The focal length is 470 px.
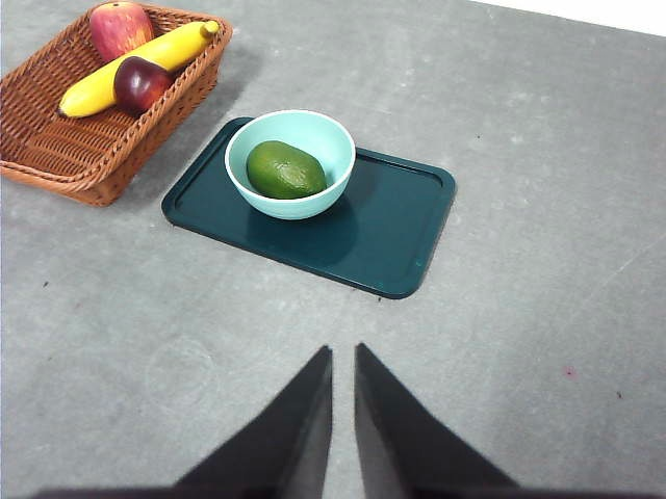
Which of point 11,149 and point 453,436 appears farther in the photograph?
point 11,149

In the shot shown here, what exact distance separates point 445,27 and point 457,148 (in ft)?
0.798

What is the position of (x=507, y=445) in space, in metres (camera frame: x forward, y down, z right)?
(0.340, 0.142, 0.120)

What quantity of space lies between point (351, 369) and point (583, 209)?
0.924 ft

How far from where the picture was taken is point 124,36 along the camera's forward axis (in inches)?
21.01

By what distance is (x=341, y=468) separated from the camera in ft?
1.095

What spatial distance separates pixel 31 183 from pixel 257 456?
0.452 meters

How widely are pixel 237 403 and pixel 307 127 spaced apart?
27.0cm

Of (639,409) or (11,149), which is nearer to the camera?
(639,409)

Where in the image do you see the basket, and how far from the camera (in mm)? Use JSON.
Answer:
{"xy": [62, 146], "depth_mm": 521}

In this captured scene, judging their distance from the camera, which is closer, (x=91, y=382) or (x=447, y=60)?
(x=91, y=382)

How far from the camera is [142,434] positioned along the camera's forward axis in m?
0.350

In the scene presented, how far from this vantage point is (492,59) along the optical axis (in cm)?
61.1

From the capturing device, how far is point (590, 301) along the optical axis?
1.330 feet

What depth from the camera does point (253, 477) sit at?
0.223 ft

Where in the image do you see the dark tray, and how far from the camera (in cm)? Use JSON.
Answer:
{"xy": [395, 244], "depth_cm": 44.0}

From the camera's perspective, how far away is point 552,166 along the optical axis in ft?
1.635

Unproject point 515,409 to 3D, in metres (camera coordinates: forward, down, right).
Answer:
(0.355, 0.121, 0.131)

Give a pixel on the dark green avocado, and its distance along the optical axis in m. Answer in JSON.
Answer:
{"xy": [283, 172], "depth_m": 0.437}

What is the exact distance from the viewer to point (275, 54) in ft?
2.063
